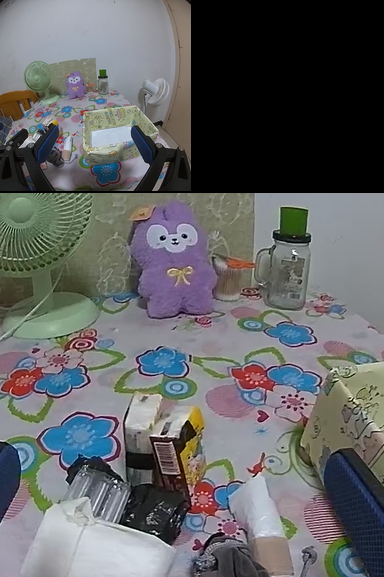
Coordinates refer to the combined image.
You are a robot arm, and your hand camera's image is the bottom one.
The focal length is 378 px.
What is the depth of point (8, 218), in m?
0.451
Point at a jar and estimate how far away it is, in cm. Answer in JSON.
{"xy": [288, 266], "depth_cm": 65.0}
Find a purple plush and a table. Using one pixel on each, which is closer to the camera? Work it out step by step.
Purple plush: pixel (175, 259), depth ≈ 63.3 cm
Table: pixel (104, 394), depth ≈ 44.5 cm
Comparison: 44.5 < 63.3
Closer to the camera: table
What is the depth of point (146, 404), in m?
0.308
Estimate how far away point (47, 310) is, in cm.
62.1
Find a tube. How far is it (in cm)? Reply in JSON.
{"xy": [260, 516], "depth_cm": 25.8}
